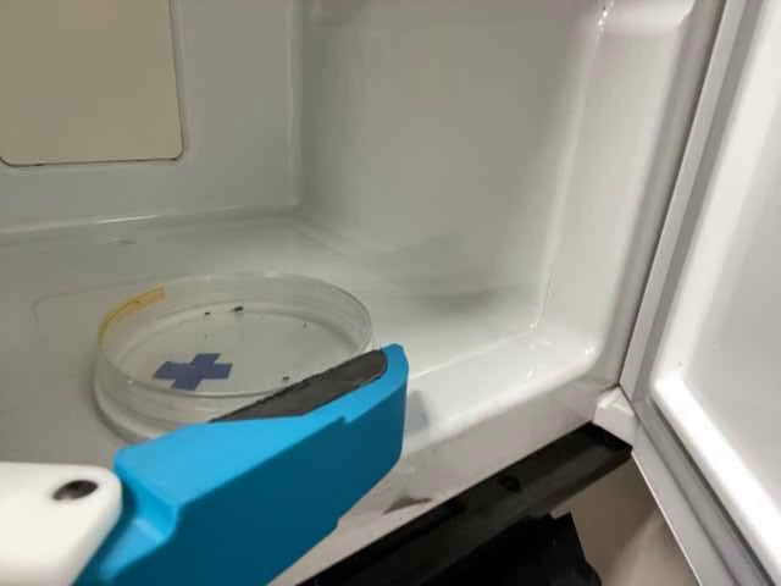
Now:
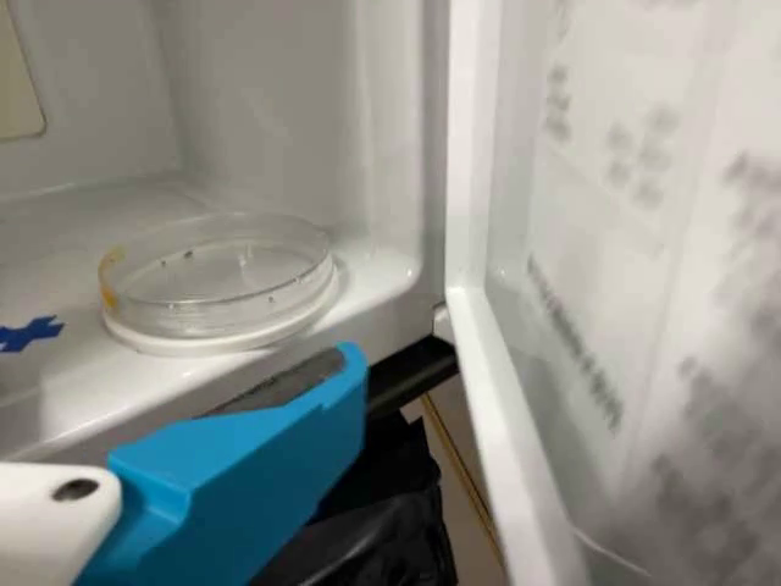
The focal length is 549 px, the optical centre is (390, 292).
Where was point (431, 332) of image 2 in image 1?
[590, 420]
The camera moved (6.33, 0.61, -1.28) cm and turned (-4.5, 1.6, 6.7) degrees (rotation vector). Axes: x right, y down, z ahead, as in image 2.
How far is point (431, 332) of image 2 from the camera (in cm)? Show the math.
Same point in image 1: (590, 420)
Lens distortion: small
Without the rotation = (590, 420) rotated by (4.5, -1.6, -6.7) degrees = (581, 352)
Shift in x = 581 - 431 = 150 px
Pixels from centre = 581 - 390 = 191 px
Depth = (focal length * move right - pixels from centre * move ahead) / shift = (549 * 6.33 - 191 * (-1.28)) / 150 = (3475.17 - (-244.48)) / 150 = 3719.65 / 150 = 24.8 cm
